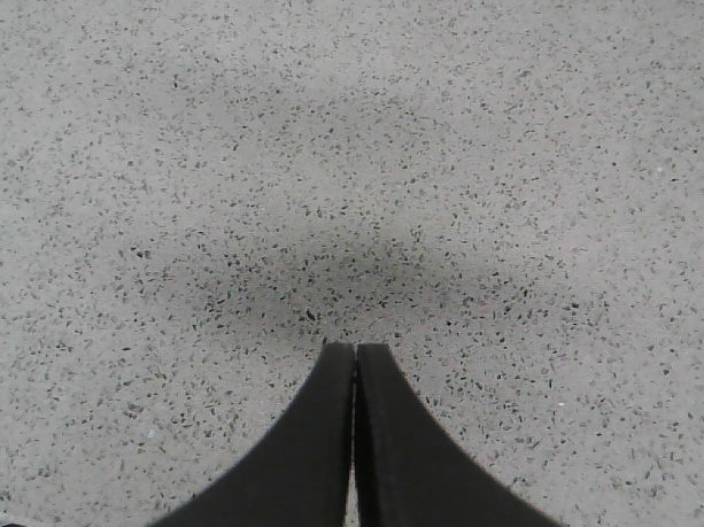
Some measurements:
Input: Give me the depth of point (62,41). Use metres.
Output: Roughly 0.303 metres.
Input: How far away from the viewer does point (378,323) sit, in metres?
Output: Roughly 0.254 metres.
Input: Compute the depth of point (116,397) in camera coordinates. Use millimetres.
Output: Roughly 247 millimetres.
